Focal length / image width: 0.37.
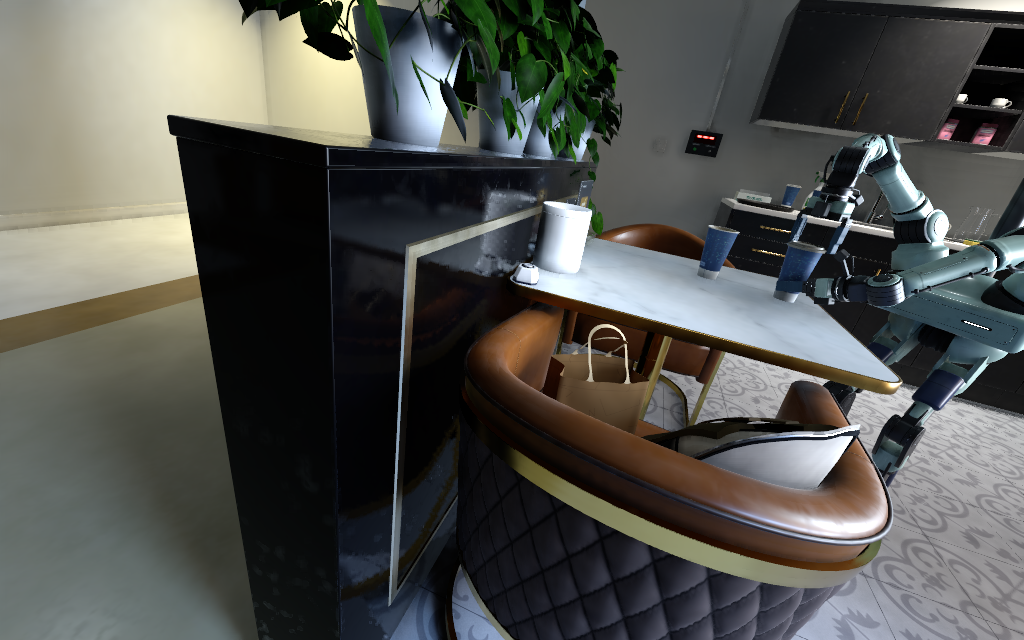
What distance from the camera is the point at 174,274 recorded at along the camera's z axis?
8.123 feet

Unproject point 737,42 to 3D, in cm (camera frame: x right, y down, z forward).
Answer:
(153.1, -188.4, 274.9)

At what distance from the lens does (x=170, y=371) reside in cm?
163.6

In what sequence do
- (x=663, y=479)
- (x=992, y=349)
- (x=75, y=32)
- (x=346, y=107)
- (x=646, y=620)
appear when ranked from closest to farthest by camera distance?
(x=663, y=479), (x=646, y=620), (x=992, y=349), (x=75, y=32), (x=346, y=107)

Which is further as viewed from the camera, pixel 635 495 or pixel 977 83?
pixel 977 83

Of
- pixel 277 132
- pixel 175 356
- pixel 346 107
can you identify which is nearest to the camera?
pixel 277 132

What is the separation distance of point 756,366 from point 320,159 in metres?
2.814

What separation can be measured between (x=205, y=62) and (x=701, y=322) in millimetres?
4656

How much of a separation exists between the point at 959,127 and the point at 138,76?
18.828ft

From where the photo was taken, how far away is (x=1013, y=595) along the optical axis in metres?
1.271

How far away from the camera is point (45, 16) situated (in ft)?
8.585

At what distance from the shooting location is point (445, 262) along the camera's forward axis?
65.7 cm

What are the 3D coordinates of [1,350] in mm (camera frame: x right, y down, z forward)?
(-2009, 120, 1594)

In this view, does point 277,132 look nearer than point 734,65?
Yes

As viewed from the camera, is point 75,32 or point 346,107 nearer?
point 75,32

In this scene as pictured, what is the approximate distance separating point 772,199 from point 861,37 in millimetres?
990

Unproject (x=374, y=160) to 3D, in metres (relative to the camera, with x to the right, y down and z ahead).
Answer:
(-0.145, -0.168, 0.428)

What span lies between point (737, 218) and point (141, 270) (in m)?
3.707

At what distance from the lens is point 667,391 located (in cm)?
209.9

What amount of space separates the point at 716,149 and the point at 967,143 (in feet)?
4.265

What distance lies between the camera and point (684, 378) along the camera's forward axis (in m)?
2.259

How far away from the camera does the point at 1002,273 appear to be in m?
2.249

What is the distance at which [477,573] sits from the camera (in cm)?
72.2
